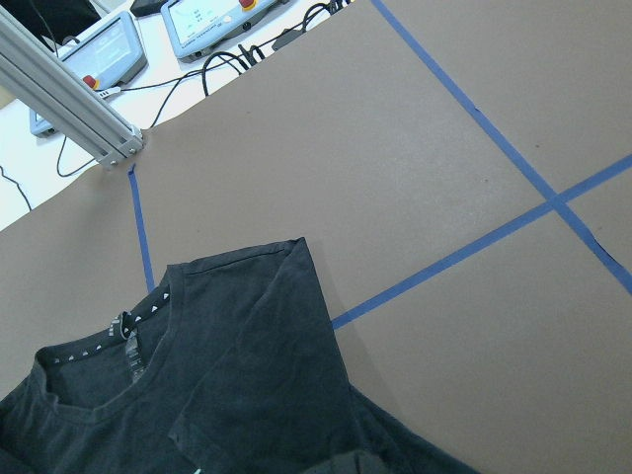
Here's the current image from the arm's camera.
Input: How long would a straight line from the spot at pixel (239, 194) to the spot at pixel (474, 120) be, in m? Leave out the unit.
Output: 0.268
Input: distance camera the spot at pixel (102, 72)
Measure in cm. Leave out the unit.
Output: 96.5
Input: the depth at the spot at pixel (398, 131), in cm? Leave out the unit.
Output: 48.6
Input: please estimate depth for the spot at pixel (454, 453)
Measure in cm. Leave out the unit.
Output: 33.1
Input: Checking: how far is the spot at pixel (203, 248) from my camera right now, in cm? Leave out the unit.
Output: 51.7
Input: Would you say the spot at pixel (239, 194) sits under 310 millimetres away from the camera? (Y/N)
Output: N
